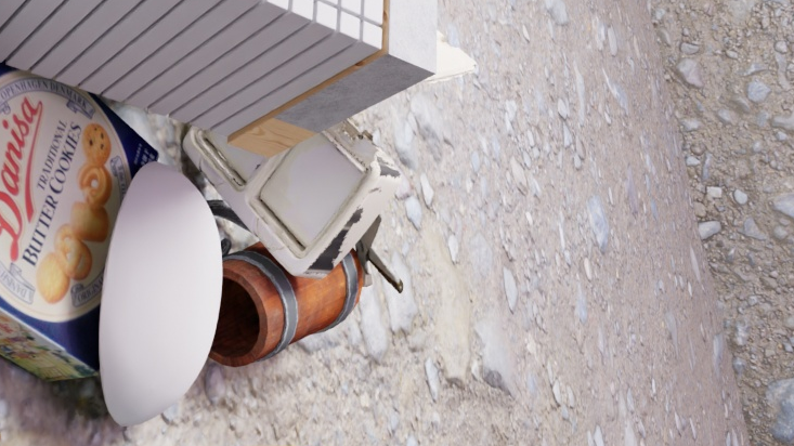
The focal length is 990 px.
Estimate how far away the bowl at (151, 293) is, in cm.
57.0
